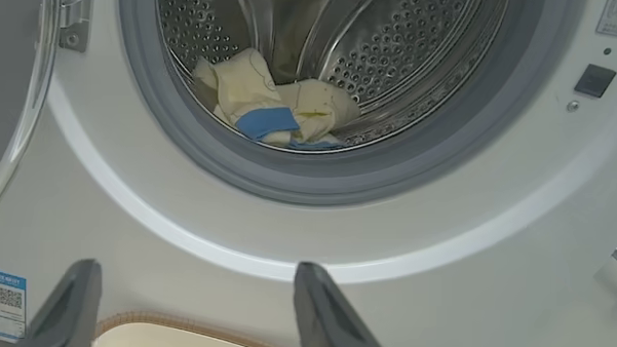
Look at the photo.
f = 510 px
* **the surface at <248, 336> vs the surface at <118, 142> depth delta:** 96 mm
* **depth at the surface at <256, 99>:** 559 mm
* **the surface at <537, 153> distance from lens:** 463 mm
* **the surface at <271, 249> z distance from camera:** 499 mm
